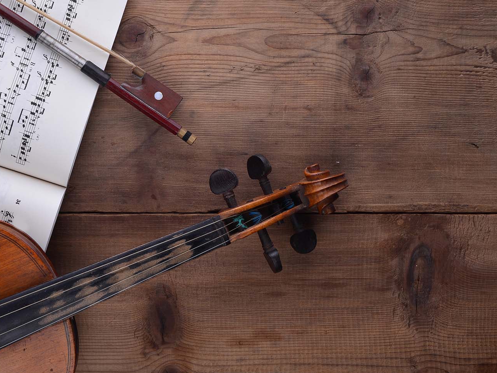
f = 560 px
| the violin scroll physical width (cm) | 3.7 |
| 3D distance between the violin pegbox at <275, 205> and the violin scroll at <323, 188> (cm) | 3.9 |
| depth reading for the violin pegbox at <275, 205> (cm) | 42.7 |
